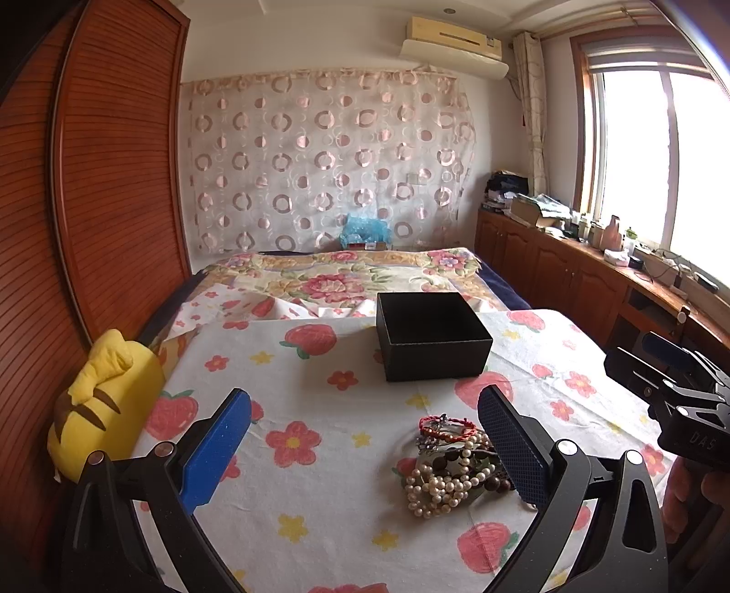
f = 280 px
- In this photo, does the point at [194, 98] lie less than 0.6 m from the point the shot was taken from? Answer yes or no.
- no
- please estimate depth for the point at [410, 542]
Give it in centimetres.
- ~16 cm
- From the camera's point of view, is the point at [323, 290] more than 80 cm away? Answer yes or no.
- yes
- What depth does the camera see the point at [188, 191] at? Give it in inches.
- ~69 in
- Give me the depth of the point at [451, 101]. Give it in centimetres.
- ~167 cm
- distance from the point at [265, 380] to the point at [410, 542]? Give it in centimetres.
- ~24 cm
